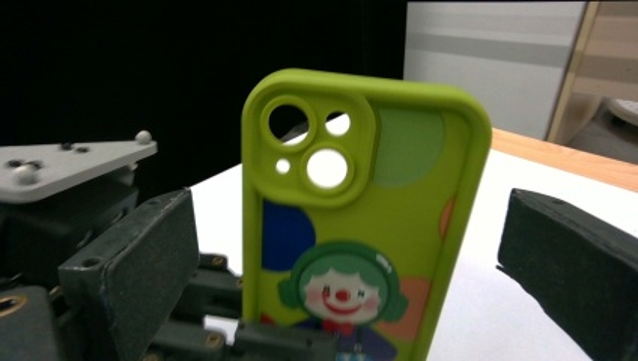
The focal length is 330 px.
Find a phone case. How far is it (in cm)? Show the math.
Pixel: (360, 191)
Opposite edges: (243, 205), (464, 229)
Apparent span = √((464 - 243)² + (229 - 205)²) = 222 px
True span ≈ 7.7 cm
Distance = focal length × true span / apparent span = 330 × 7.7 / 222 = 11.4 cm
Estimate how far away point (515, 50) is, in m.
1.278
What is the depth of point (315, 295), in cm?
12.5
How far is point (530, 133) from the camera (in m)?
1.395
